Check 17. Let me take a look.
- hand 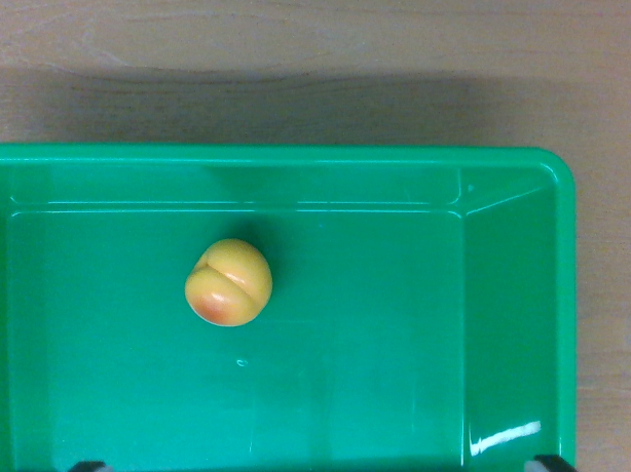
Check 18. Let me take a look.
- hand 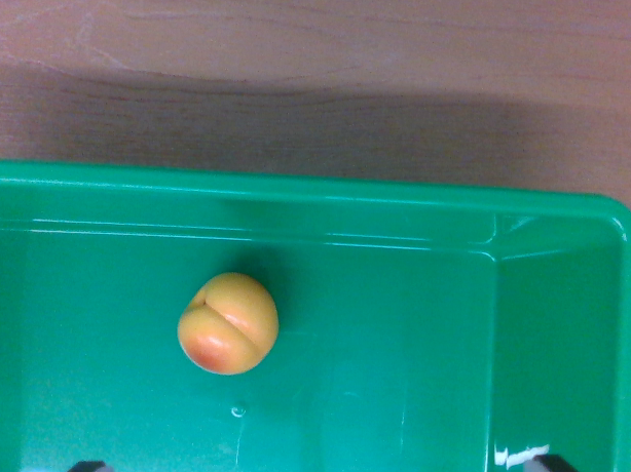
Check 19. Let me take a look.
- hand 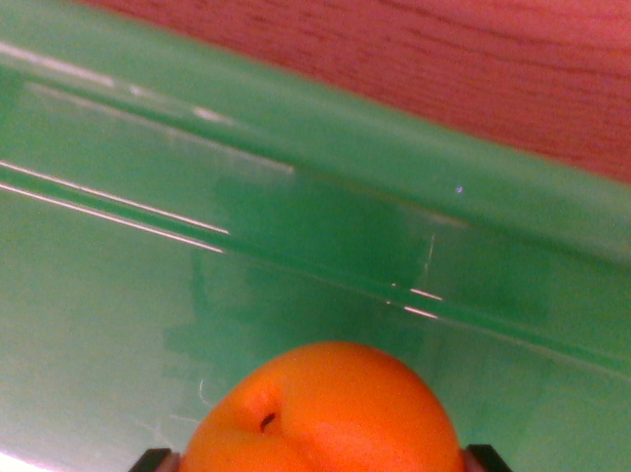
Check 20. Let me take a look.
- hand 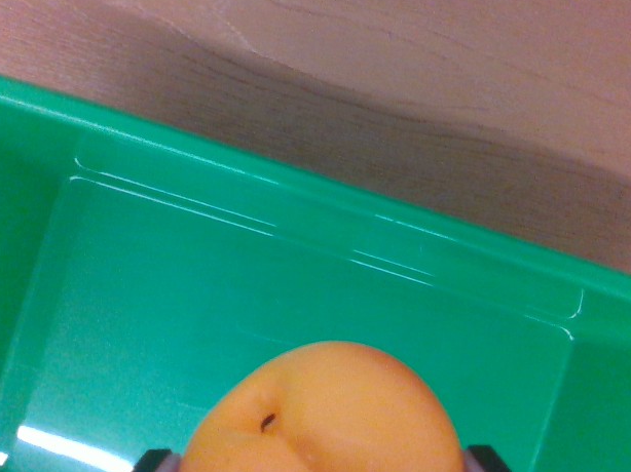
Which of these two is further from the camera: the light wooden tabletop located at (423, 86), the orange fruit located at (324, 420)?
The light wooden tabletop
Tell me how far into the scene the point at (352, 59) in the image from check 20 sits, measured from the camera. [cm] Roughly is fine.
41 cm
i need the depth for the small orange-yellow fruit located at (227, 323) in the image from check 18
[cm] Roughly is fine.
37 cm
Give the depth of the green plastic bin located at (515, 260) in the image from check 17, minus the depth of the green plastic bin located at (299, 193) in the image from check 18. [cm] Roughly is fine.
11 cm
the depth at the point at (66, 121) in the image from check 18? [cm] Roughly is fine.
42 cm
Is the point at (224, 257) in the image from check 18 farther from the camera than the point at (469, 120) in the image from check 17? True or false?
False
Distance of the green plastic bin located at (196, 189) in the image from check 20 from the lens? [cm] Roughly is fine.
38 cm
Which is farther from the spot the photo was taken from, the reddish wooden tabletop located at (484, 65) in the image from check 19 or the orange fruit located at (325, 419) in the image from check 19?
The reddish wooden tabletop
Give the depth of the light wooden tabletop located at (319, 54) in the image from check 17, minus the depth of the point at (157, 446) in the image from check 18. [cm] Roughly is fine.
6 cm
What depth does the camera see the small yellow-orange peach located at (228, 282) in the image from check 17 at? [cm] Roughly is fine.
43 cm
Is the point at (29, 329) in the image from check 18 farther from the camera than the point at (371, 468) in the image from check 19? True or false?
True
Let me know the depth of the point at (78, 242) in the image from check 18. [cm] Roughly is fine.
42 cm
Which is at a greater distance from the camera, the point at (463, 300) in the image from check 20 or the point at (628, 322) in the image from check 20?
The point at (463, 300) in the image from check 20
